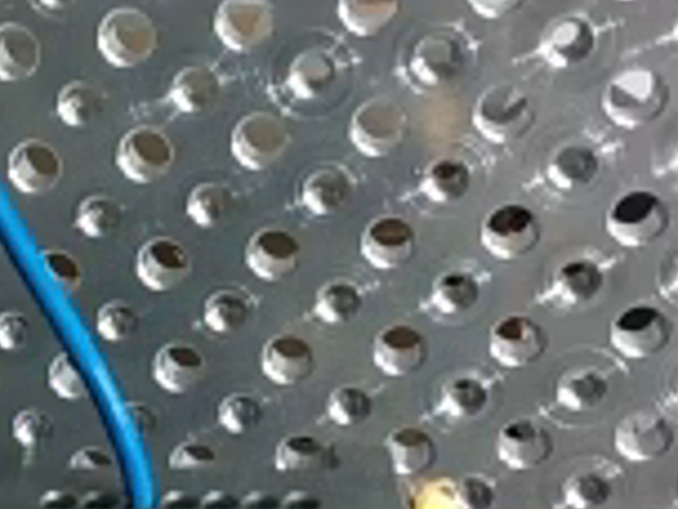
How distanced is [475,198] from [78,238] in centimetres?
6.9

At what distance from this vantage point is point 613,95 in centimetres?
22.7

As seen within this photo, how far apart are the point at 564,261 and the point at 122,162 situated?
3.04 inches

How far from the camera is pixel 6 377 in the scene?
0.806 ft

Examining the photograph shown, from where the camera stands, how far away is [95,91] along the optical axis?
9.04 inches

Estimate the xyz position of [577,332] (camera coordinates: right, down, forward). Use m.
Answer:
(0.041, 0.014, 0.240)

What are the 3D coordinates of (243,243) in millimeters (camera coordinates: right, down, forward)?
(-17, -2, 236)

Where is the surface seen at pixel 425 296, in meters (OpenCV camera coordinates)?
(0.015, 0.007, 0.238)

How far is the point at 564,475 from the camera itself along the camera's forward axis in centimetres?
24.8

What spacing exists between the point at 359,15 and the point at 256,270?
0.047 m

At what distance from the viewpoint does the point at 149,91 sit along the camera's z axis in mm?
228

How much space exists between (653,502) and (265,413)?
71 mm

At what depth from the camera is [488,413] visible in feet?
0.804

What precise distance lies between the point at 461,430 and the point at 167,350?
0.055 meters

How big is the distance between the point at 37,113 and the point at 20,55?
10mm

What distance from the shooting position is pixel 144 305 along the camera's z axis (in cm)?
24.0

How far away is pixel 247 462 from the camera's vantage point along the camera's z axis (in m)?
0.249

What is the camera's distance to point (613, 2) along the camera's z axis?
22.2 cm
